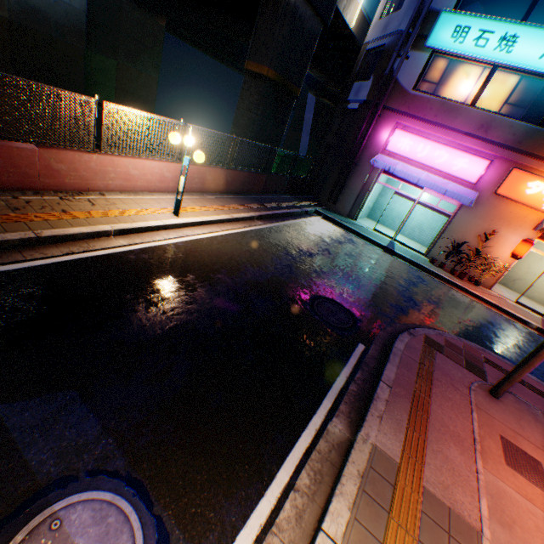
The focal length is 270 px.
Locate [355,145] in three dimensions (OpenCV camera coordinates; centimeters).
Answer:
(461, -695, 1498)

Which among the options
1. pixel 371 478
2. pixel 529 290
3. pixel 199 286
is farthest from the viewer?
pixel 529 290

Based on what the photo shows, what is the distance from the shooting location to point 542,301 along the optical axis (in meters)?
14.8

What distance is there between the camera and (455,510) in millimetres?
3395

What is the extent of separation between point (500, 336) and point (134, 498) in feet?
37.7

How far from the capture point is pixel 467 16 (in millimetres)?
11445

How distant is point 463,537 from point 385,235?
1418 cm

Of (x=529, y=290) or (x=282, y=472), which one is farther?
(x=529, y=290)

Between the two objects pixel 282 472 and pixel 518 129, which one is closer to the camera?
pixel 282 472

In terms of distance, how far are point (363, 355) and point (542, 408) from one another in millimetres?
4322

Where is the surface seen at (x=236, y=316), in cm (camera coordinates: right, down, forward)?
(-70, 89, 541)

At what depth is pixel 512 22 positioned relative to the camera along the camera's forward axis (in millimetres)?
10789

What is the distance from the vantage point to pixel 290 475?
3270mm

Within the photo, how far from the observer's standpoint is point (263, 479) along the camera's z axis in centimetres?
313

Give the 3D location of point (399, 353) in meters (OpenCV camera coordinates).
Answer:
(2.80, 1.78, 5.95)

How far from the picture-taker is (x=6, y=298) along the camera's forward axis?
394cm

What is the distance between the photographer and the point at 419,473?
3.65 meters

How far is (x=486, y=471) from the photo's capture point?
13.4ft

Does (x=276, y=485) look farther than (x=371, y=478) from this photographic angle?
No

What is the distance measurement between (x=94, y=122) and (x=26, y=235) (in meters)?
3.26

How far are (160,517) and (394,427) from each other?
335cm

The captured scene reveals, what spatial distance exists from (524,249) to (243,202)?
12303mm

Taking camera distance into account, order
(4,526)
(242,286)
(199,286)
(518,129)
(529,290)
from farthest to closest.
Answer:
(529,290)
(518,129)
(242,286)
(199,286)
(4,526)
